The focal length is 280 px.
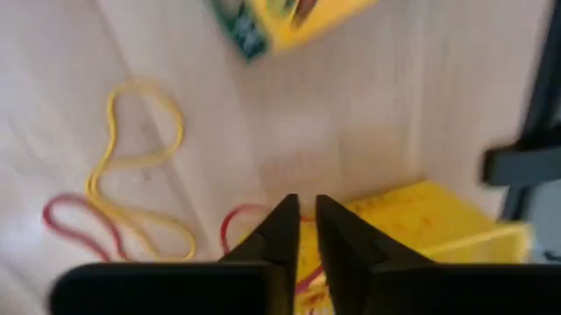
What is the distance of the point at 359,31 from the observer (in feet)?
0.419

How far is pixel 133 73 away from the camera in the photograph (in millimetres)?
131

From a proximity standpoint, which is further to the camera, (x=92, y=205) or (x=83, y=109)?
(x=92, y=205)

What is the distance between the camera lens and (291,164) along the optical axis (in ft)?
0.524

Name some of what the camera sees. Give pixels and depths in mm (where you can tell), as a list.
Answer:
- yellow rubber band (139,157)
- thin red rubber band (230,229)
- crayon box (273,17): 99 mm
- short red stretch (308,279): 134 mm

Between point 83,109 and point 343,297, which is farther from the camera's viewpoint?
point 83,109

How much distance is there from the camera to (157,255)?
0.618 ft

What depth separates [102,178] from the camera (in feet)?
0.516

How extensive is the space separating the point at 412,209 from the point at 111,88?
16.3 centimetres

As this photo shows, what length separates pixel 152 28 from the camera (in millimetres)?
123

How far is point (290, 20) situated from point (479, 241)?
120mm

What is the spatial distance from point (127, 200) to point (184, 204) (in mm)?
33

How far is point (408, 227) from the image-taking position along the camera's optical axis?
137 millimetres

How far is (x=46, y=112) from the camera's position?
13.8cm

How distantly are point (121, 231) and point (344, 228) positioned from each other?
0.517 feet

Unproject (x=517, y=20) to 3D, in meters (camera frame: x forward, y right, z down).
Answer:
(0.130, 0.108, -0.064)

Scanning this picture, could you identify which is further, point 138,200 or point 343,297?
point 138,200

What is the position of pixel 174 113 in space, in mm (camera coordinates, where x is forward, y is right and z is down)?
(142, -54, -23)
